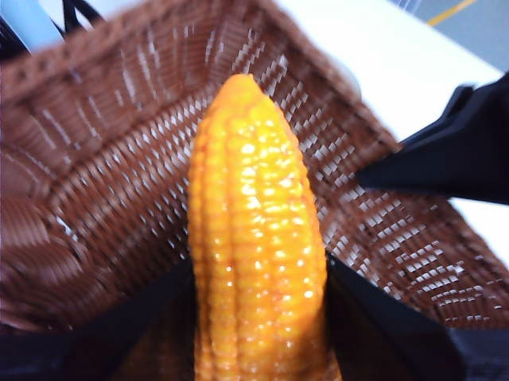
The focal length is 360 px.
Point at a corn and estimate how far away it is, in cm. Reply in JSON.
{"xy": [255, 238], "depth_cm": 10.2}
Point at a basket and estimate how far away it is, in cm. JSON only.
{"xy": [102, 175], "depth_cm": 23.2}
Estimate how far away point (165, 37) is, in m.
0.215
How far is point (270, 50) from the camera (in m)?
0.230
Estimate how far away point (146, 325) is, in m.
0.083
